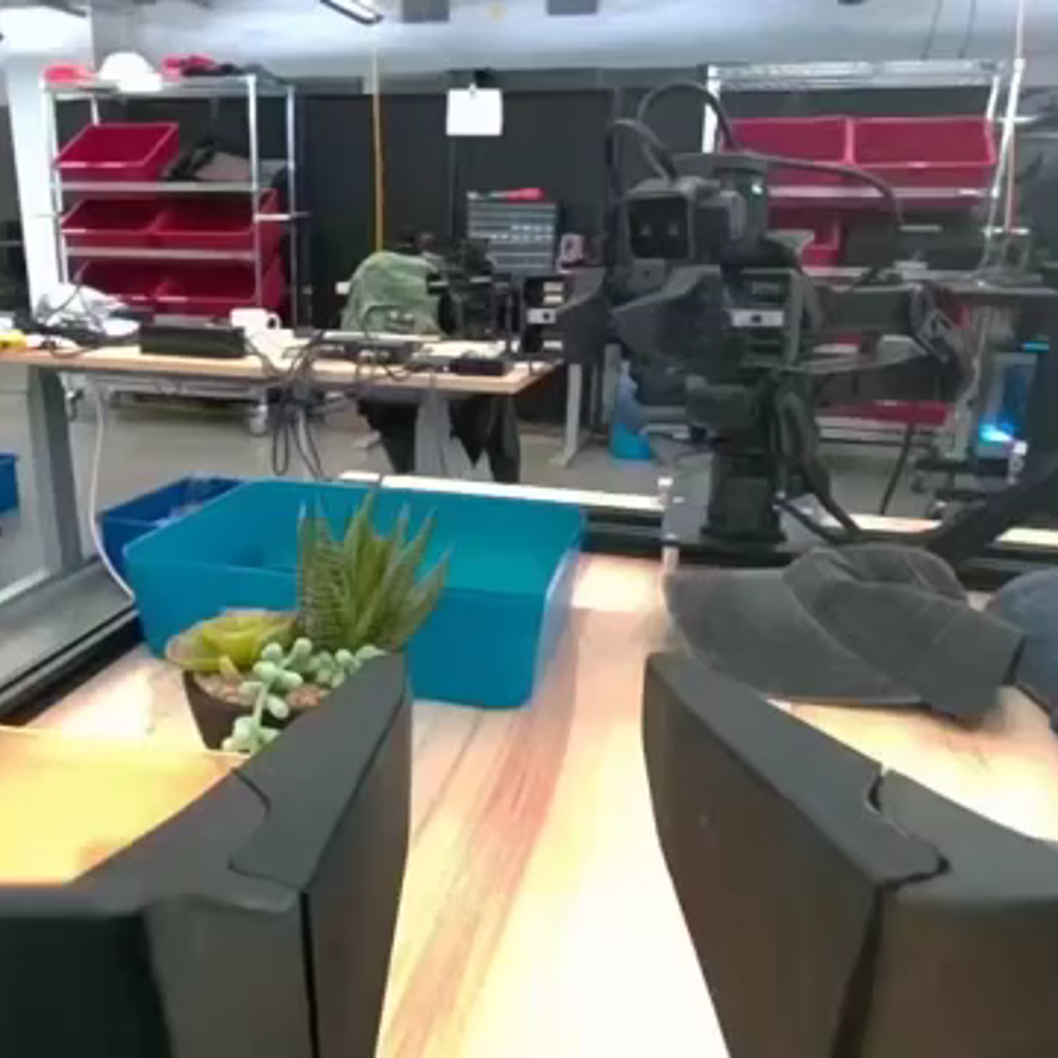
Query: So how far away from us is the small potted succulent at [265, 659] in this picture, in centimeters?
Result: 40.5 centimeters
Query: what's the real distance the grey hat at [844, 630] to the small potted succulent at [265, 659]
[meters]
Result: 0.342 meters
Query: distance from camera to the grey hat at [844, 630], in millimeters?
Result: 552 millimeters
